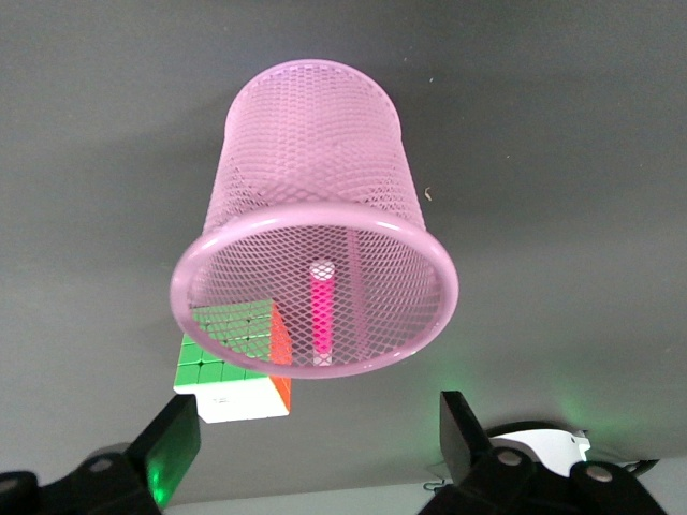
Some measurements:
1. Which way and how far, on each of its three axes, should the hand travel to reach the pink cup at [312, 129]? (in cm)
0.0 centimeters to the left, then 10.7 centimeters up, then 2.4 centimeters back
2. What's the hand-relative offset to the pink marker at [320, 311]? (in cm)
0.1 centimeters to the left, then 4.0 centimeters up, then 1.8 centimeters forward
